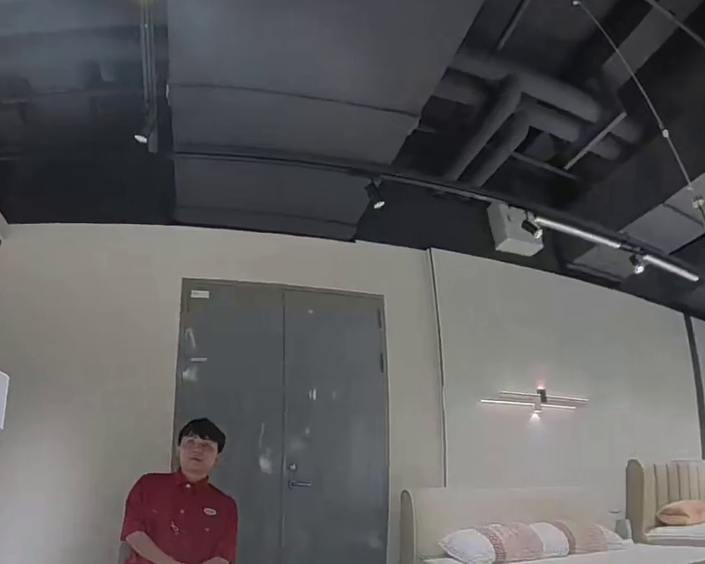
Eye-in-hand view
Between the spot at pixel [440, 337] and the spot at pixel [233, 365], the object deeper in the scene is the spot at pixel [440, 337].
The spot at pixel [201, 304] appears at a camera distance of 10.2 ft.
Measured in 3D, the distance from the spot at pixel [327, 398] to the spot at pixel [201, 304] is 3.5 ft.
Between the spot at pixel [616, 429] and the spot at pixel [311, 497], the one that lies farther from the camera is the spot at pixel [616, 429].
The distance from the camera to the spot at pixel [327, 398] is 10.2 ft.
